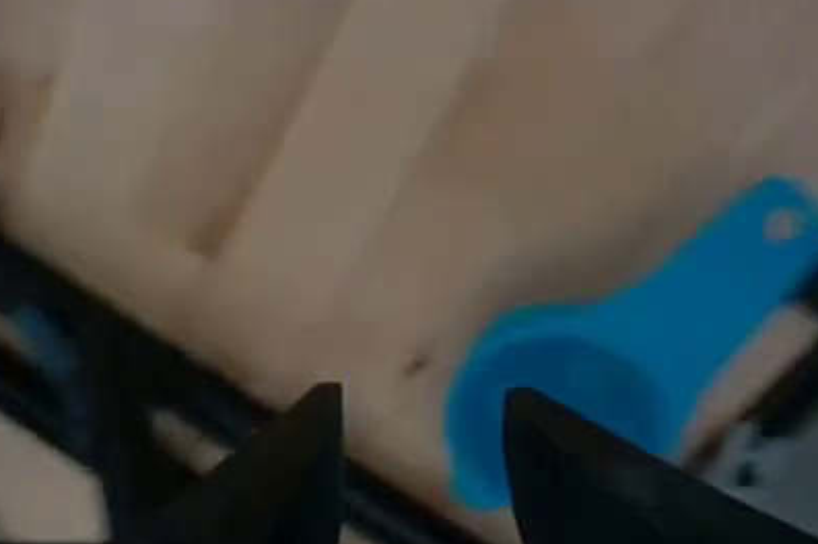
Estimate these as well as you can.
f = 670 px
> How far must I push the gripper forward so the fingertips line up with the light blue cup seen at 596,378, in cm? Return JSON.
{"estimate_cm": 10.1}
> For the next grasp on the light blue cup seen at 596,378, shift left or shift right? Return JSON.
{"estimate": "right"}
